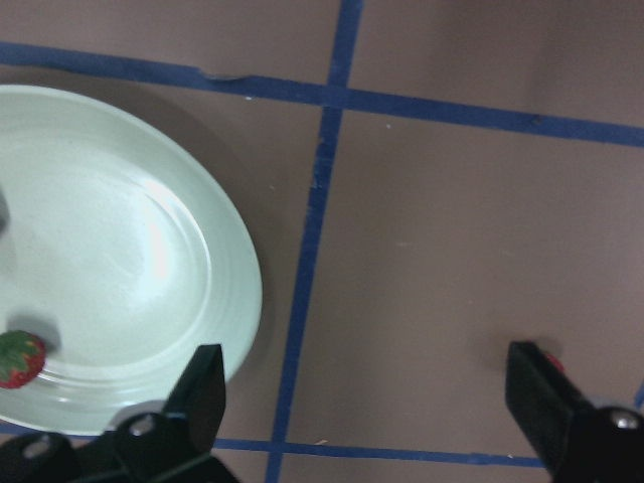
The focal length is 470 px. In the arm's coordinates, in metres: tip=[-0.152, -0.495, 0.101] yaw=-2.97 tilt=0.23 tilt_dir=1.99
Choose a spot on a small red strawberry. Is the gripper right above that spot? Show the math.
Small red strawberry: pixel (21, 347)
Going straight down, the gripper lands at: (344, 233)
Offset right in the picture ≈ -0.173 m
Offset up in the picture ≈ -0.050 m
Picture right, in the arm's axes = (cos(yaw), sin(yaw)) = (cos(-2.97), sin(-2.97)) = (-0.985, -0.171)
Picture up, in the arm's axes = (-sin(yaw), cos(yaw)) = (0.171, -0.985)
Move = offset right * picture right + offset up * picture up = -0.173 * (-0.985, -0.171) + (-0.050) * (0.171, -0.985) = (0.162, 0.079) m
Goal = tip + move = (-0.152, -0.495) + (0.162, 0.079) = (0.010, -0.416) m
Distance to move = sqrt(0.162^2 + 0.079^2) = 0.180 m
Lined up (within 0.02 m)? 0.180 >= 0.02, so no
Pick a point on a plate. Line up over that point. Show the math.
Plate: pixel (131, 269)
Going straight down, the gripper lands at: (344, 233)
Offset right in the picture ≈ -0.113 m
Offset up in the picture ≈ -0.013 m
Picture right, in the arm's axes = (cos(yaw), sin(yaw)) = (cos(-2.97), sin(-2.97)) = (-0.985, -0.171)
Picture up, in the arm's axes = (-sin(yaw), cos(yaw)) = (0.171, -0.985)
Move = offset right * picture right + offset up * picture up = -0.113 * (-0.985, -0.171) + (-0.013) * (0.171, -0.985) = (0.109, 0.032) m
Goal = tip + move = (-0.152, -0.495) + (0.109, 0.032) = (-0.043, -0.463) m
Distance to move = sqrt(0.109^2 + 0.032^2) = 0.114 m
Lined up already (within 0.02 m)? 0.114 >= 0.02, so no
